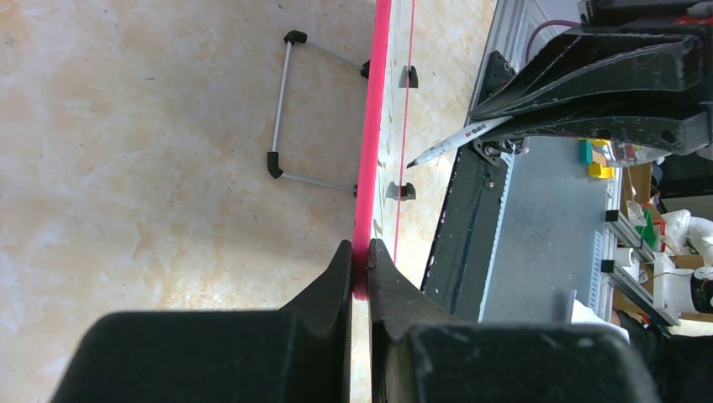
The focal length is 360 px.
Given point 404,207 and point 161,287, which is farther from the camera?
point 404,207

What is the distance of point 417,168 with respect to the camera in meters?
0.477

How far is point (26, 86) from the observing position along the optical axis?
24.8 cm

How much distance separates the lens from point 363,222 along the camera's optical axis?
0.131m

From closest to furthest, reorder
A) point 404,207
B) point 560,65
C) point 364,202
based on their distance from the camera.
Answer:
point 364,202 → point 560,65 → point 404,207

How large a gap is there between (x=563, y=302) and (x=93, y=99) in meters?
0.763

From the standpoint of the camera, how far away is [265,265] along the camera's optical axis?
1.110 ft

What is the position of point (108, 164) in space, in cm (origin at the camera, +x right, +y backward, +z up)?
(-19.2, -27.2, 2.8)

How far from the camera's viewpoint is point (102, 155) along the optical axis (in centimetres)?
27.0

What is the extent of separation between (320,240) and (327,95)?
16.0cm

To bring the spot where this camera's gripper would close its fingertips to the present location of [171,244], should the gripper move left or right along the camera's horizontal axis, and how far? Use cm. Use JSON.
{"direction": "left", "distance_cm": 15.5}

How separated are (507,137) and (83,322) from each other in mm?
324

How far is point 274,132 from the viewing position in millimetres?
357

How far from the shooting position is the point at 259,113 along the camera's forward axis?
0.349 m

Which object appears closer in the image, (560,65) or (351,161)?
(560,65)

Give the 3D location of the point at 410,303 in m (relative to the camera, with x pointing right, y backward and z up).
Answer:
(0.011, -0.082, -0.023)

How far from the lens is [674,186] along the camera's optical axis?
154.03 inches

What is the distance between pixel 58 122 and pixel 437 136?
41.2 cm

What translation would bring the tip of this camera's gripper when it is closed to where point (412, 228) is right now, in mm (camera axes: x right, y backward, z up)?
(63, -311, -15)

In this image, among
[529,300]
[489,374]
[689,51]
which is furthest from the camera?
[529,300]

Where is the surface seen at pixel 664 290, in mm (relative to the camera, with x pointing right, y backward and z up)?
(777, -923, -228)

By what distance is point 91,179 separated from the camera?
0.866 feet

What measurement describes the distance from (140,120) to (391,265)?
26.9cm

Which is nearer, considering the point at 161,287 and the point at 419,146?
the point at 161,287

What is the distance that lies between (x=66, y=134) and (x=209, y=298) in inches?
6.37

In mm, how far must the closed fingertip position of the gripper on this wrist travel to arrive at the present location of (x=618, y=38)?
181

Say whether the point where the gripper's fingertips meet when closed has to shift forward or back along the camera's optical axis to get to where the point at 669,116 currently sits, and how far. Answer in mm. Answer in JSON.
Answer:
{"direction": "forward", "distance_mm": 30}
